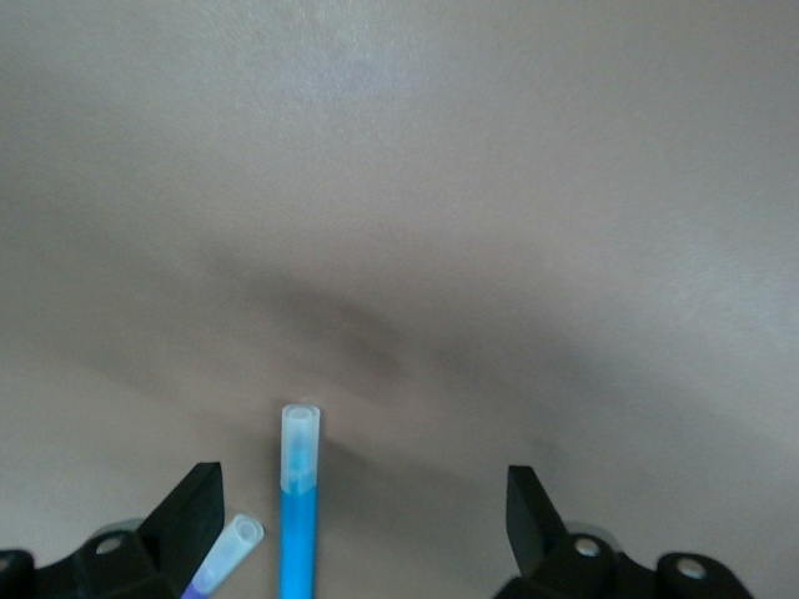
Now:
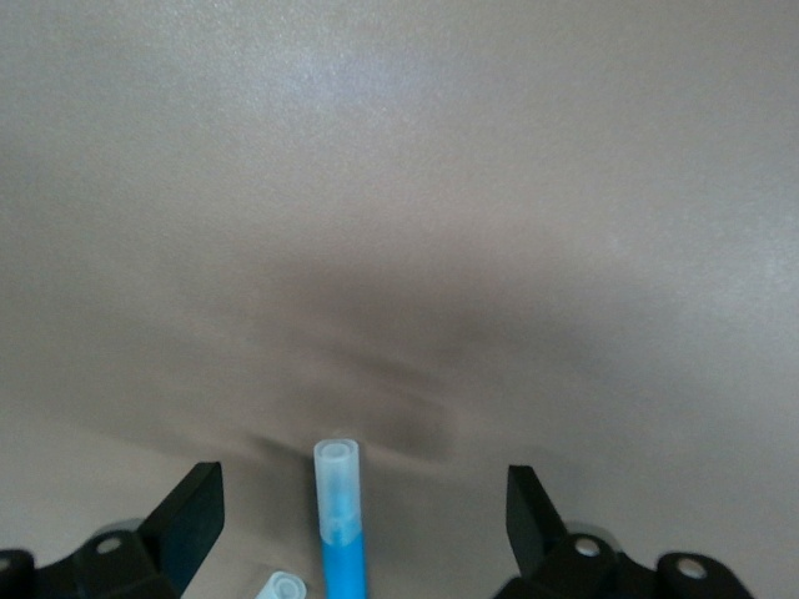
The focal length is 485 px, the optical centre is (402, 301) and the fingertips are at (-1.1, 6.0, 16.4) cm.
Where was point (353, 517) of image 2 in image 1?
[310, 471]
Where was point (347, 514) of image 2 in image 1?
[305, 468]
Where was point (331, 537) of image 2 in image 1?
[289, 486]
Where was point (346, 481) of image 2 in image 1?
[306, 439]
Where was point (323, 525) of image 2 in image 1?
[284, 476]
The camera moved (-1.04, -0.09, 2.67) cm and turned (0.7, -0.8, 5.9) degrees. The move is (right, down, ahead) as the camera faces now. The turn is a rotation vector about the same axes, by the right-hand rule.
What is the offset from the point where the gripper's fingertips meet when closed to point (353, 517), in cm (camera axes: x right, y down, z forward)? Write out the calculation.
Match in image 1: (310, 471)
Lens distortion: small
Corrected for the turn = (310, 471) rotated by (-0.7, 0.8, -5.9) degrees = (335, 486)
Shift in y = 486 - 517 = -31 px
Pixels from centre = 486 - 301 = 185 px
Depth = (focal length * move down - pixels from centre * move ahead) / shift = (485 * (-0.09) - 185 * 2.67) / (-31) = (-43.65 - 493.95) / (-31) = -537.6 / (-31) = 17.3 cm
Right of the camera = (x - centre x) * depth / focal length = (353 - 402) * 17.3 / 485 = -1.7 cm
Down from the camera = (y - centre y) * depth / focal length = (517 - 301) * 17.3 / 485 = 7.7 cm
From the fingertips = (right, down, depth) - fingertips = (-1.7, 7.7, 17.3) - (-1.1, 6.0, 16.4) = (-0.6, 1.7, 0.9) cm
Would closing now pinch that exact spot? no
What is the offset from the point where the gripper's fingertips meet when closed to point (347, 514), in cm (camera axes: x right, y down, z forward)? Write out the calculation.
Match in image 1: (305, 468)
Lens distortion: small
Corrected for the turn = (305, 468) rotated by (-0.7, 0.8, -5.9) degrees = (330, 483)
Shift in y = 483 - 514 = -31 px
Pixels from centre = 483 - 301 = 182 px
Depth = (focal length * move down - pixels from centre * move ahead) / shift = (485 * (-0.09) - 182 * 2.67) / (-31) = (-43.65 - 485.94) / (-31) = -529.59 / (-31) = 17.1 cm
Right of the camera = (x - centre x) * depth / focal length = (347 - 402) * 17.1 / 485 = -1.9 cm
Down from the camera = (y - centre y) * depth / focal length = (514 - 301) * 17.1 / 485 = 7.5 cm
From the fingertips = (right, down, depth) - fingertips = (-1.9, 7.5, 17.1) - (-1.1, 6.0, 16.4) = (-0.8, 1.5, 0.7) cm
Would closing now pinch that exact spot? maybe
